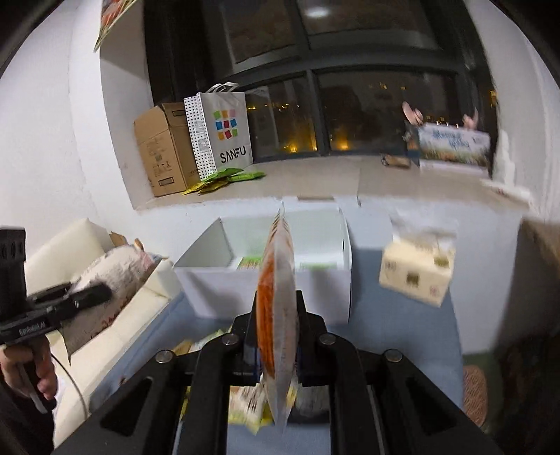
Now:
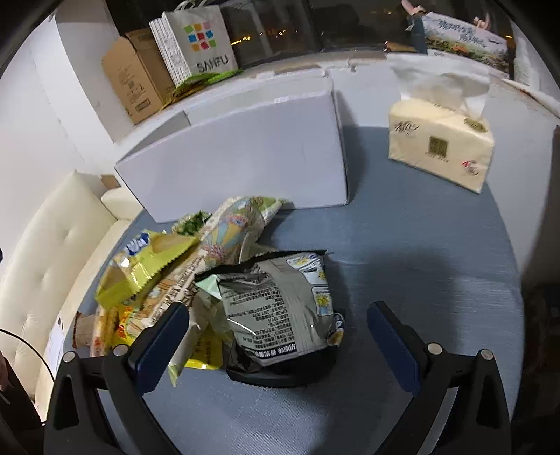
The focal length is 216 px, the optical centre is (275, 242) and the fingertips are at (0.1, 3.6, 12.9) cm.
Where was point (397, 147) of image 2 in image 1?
[385, 279]
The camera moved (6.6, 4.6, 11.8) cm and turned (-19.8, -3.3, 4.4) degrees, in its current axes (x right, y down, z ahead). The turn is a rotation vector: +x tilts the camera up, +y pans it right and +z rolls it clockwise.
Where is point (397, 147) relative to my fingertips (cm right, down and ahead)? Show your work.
Match in image 1: (385, 279)
Lens distortion: too large to triangulate
Depth ≈ 21.8 cm
Right of the camera ≈ 15.1 cm
Down from the camera ≈ -11.8 cm
From the fingertips = (right, down, depth) − fingertips = (15.1, -11.8, 21.8) − (0.1, 3.6, 12.9) = (15.0, -15.4, 8.9) cm
If I closed now, would that point be between the fingertips? no
